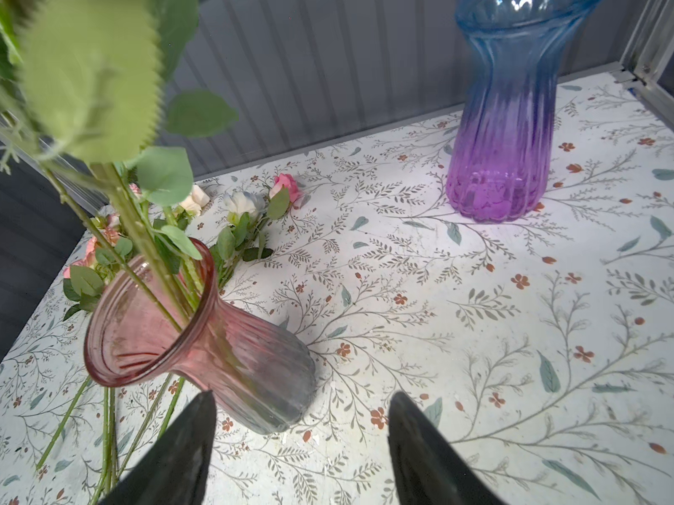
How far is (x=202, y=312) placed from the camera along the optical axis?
157 mm

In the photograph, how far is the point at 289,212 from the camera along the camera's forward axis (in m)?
0.501

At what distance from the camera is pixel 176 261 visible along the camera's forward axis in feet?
0.584

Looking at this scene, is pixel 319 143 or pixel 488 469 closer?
pixel 488 469

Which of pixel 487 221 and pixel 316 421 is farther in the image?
pixel 487 221

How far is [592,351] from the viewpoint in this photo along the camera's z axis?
29.4cm

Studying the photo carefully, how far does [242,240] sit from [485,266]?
0.344 m

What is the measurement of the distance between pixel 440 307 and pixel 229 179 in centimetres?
49.7

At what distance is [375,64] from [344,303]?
1.300 ft

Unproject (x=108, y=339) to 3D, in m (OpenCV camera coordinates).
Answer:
(-0.155, 0.056, 0.175)

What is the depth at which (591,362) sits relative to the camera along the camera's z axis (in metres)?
0.290

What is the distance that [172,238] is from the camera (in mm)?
163

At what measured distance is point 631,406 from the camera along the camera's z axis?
26.9 centimetres

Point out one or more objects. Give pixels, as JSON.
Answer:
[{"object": "blue-to-purple glass vase", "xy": [503, 131]}]

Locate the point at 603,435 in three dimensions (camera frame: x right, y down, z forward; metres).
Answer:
(0.211, 0.138, 0.262)

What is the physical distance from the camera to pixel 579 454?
0.259 m

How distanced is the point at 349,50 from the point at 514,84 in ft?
1.043

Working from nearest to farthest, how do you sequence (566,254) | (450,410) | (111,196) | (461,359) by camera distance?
(111,196) < (450,410) < (461,359) < (566,254)
